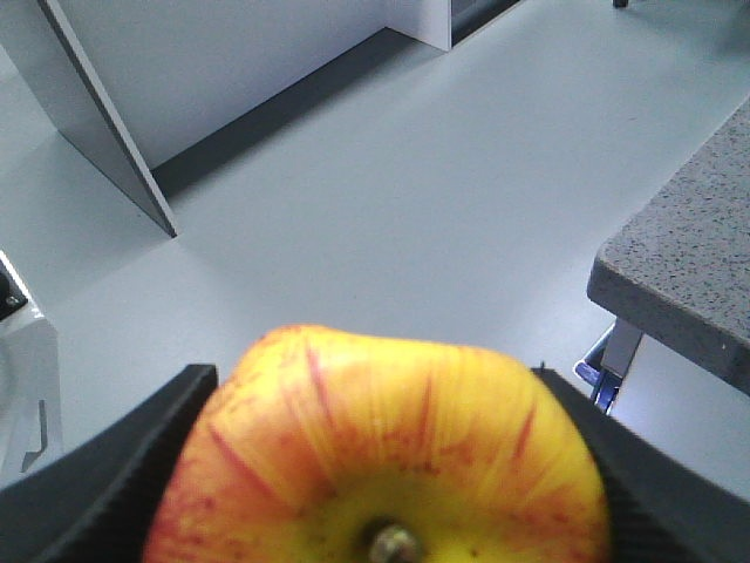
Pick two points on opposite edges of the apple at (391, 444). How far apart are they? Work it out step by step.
Actual size ≈ 5.8 cm
Endpoints: (185, 444), (584, 444)
Size in pixels = 584 − 185 = 399 px
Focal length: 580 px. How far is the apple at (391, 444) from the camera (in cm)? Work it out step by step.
Distance from the camera = focal length × actual size / size in pixels = 580 × 5.8 / 399 = 8.4 cm
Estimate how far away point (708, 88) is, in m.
1.779
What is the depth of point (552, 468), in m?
0.081
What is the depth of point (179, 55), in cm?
170.9
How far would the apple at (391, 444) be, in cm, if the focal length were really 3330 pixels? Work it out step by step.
Distance from the camera = focal length × actual size / size in pixels = 3330 × 5.8 / 399 = 48.4 cm
